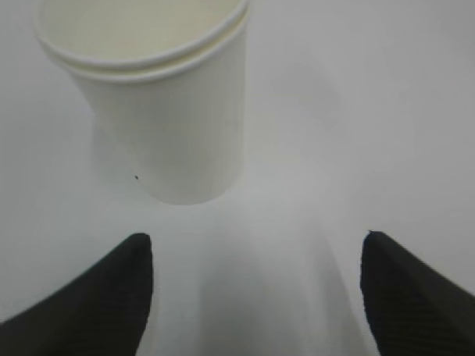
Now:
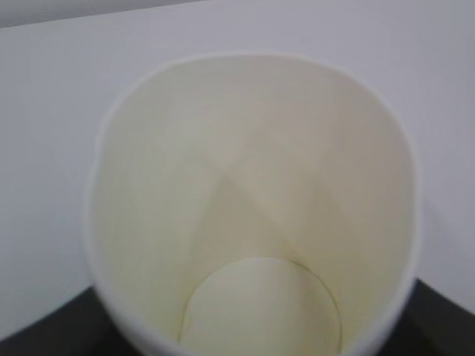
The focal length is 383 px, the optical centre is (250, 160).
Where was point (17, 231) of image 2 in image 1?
[55, 86]
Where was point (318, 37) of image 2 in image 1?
out of view
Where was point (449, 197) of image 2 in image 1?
[369, 65]
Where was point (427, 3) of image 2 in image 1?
out of view
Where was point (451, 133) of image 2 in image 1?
[385, 23]
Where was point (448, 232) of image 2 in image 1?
[361, 86]
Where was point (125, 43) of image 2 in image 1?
out of view
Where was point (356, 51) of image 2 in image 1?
out of view
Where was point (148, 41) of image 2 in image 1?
out of view
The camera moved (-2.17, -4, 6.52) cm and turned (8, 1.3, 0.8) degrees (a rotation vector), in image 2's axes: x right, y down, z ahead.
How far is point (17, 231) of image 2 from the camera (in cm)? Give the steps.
In image 1: (55, 86)
Lens distortion: small
Corrected for the turn = (55, 86) rotated by (-8, -1.3, -0.8) degrees = (47, 143)
Shift in y = 143 - 231 = -88 px
Pixels from centre = 143 - 160 = -17 px
Depth = (focal length × move down - pixels from centre × move ahead) / shift = (383 × (-4) - (-17) × 6.52) / (-88) = (-1532 - (-110.84)) / (-88) = -1421.16 / (-88) = 16.1 cm
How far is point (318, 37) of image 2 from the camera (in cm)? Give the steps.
In image 1: out of view, so can't triangulate
Depth ≈ 28.6 cm
